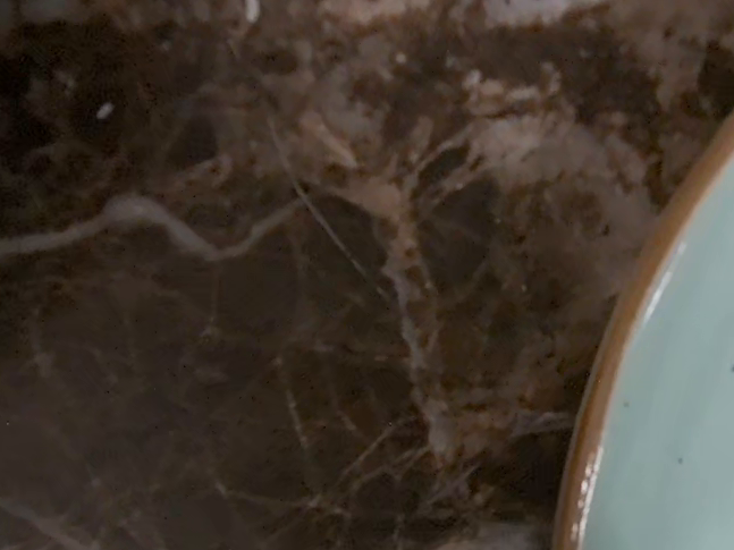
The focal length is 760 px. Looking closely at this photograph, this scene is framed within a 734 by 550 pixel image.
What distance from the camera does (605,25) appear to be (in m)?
0.103

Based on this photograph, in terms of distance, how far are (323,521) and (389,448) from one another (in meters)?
0.015

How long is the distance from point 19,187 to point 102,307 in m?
0.018

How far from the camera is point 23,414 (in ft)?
0.395

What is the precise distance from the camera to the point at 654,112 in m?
0.104

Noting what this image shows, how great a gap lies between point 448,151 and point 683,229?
0.120 ft

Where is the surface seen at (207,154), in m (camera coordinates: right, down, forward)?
(-0.020, -0.015, 0.112)

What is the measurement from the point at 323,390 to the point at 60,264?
38mm

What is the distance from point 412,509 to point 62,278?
5.7cm

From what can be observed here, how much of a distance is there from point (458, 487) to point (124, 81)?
0.230 ft

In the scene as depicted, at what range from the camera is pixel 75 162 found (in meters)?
0.114

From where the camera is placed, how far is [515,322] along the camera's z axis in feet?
0.363

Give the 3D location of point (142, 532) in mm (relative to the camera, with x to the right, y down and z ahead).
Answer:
(-31, 36, 122)

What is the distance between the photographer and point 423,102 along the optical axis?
0.353 feet

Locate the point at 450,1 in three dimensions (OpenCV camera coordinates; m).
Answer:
(0.012, -0.035, 0.105)

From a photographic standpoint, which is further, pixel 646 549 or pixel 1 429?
pixel 1 429

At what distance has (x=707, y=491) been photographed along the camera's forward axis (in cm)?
9.6

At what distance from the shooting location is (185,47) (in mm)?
110

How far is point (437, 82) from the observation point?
4.21 inches
